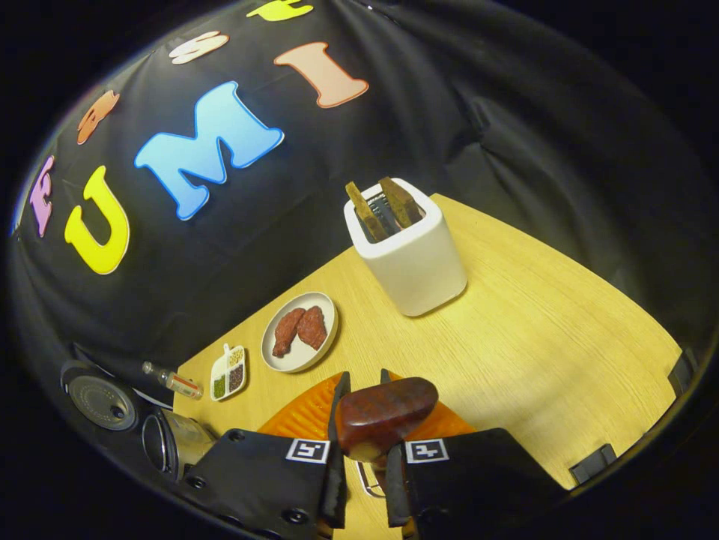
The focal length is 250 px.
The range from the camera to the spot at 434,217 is 26.4 cm.
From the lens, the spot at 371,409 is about 6.9 cm away.
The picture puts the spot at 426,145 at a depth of 59.7 cm.
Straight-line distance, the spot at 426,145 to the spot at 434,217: 49.3 cm.
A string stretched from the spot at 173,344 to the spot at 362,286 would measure 78.0 cm.
